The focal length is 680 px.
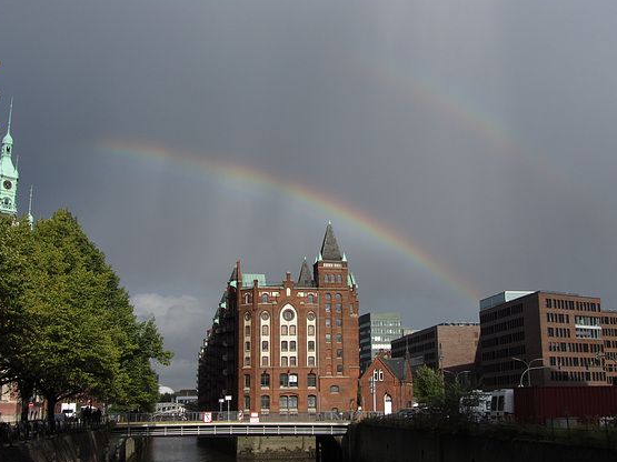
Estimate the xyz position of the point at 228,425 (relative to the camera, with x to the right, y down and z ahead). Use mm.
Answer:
(-8787, 21453, 74683)

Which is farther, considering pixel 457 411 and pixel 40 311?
pixel 457 411

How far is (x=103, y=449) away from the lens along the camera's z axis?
62837 mm

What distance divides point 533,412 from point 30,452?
1153 inches

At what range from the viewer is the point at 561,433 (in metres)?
32.2

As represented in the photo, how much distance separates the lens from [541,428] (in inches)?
1349

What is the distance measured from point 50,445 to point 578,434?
29.3m

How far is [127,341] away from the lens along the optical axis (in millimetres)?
63087

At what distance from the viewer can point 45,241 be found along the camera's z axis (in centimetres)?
5353

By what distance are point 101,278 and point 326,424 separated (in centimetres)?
3219

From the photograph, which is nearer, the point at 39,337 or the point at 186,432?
the point at 39,337

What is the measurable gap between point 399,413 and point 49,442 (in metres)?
38.0

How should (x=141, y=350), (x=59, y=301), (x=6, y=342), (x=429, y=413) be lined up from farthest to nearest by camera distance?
(x=141, y=350) → (x=429, y=413) → (x=59, y=301) → (x=6, y=342)

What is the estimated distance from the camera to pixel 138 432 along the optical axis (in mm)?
74851

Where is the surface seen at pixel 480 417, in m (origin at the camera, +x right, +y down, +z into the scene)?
(11.39, 12.30, 44.48)

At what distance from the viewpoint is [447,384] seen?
161 feet

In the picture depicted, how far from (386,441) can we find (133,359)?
88.6 ft

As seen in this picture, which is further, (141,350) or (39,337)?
(141,350)

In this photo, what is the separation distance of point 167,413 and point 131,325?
17334mm

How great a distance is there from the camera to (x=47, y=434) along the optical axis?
44783 millimetres

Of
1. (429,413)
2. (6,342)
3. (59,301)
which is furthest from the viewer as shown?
(429,413)

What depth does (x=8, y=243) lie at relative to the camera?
106ft

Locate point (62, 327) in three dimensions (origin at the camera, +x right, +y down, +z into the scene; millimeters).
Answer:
(-15011, 5882, 41824)
